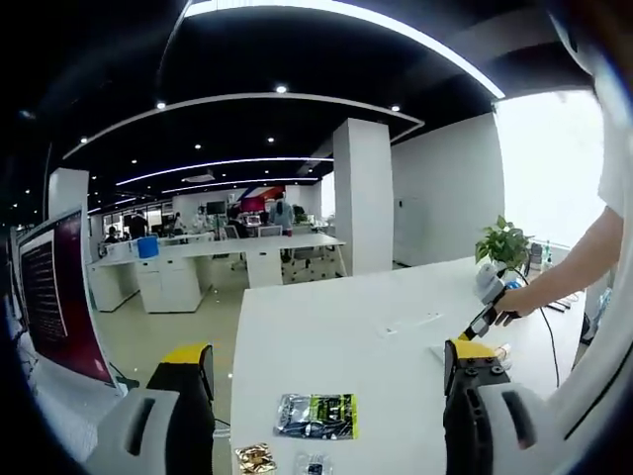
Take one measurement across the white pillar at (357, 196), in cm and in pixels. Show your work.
Actual size ~ 87.5 cm
Edge pixels: (336, 197), (393, 196)
Size in the image = sqrt((393 - 336)**2 + (197 - 196)**2) = 57 px
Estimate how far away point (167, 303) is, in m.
2.04
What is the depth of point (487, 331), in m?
0.33
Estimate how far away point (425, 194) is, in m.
3.09
